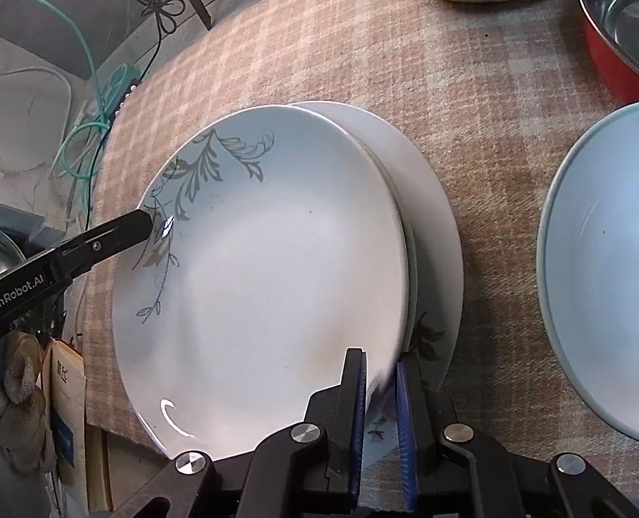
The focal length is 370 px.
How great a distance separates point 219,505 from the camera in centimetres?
6.5

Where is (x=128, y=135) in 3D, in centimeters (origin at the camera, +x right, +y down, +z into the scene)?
(-23.2, -14.5, 38.0)

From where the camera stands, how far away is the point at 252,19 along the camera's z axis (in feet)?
0.993

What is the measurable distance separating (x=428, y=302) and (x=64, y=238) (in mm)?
641

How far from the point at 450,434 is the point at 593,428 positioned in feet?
0.334

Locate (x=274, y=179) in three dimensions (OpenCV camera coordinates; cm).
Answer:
(-2.4, -4.1, 18.7)

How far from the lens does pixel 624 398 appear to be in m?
0.073

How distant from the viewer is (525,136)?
15.1 centimetres

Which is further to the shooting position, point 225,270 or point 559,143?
point 225,270

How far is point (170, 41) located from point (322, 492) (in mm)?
622

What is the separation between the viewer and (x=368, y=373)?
13.0cm

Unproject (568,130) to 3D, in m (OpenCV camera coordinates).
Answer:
(0.117, -0.064, 0.140)

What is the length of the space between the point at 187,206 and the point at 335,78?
123mm

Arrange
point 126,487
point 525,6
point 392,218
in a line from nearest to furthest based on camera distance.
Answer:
point 392,218 < point 525,6 < point 126,487

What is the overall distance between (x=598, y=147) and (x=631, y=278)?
0.054 m

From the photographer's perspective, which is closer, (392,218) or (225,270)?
(392,218)

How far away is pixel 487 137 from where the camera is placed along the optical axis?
0.161m

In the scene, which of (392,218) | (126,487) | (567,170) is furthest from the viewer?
(126,487)

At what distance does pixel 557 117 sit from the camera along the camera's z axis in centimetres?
14.4

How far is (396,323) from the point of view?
0.388 feet

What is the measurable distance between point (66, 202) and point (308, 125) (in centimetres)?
59.2

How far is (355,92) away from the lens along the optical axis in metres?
0.210
